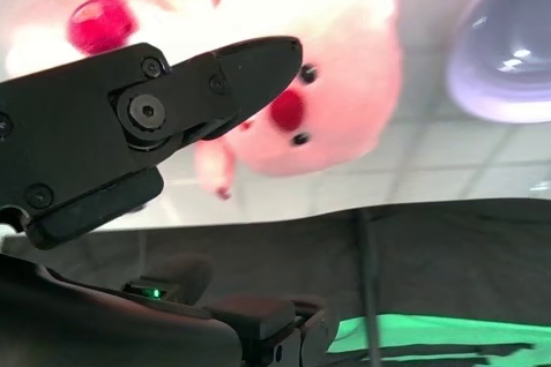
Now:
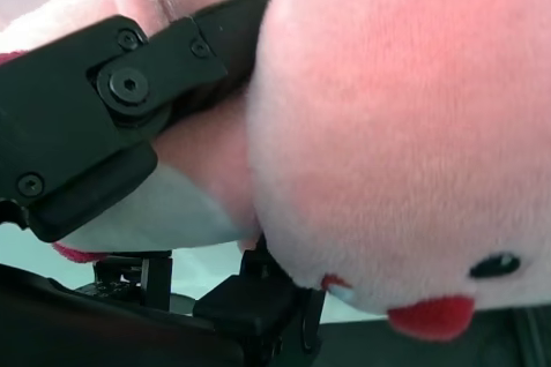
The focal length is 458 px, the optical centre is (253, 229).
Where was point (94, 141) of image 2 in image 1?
moved
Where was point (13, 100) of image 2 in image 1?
moved
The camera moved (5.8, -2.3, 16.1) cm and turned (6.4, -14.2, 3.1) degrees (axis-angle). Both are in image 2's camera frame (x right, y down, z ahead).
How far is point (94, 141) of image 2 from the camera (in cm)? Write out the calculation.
Same point in image 1: it moved, so can't triangulate
Estimated depth ≈ 7.5 cm
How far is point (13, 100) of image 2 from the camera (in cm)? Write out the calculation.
Same point in image 1: it moved, so can't triangulate
Estimated depth ≈ 6.8 cm
